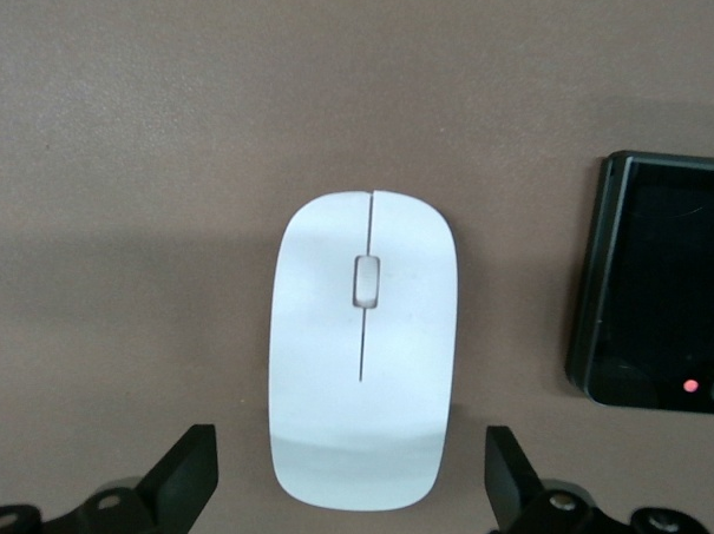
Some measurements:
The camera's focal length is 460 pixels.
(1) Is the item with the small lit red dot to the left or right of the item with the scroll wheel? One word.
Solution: Right
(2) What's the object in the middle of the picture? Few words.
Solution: White computer mouse
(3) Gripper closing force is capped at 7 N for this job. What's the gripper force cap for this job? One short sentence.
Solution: The gripper closing force is capped at 7 N.
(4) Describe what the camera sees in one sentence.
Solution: A white computer mouse sits on a brownish-grey surface between two black gripper fingers, with a glossy black device showing a red light at the right edge.
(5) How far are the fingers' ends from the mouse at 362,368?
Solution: Distance is 47 mm.
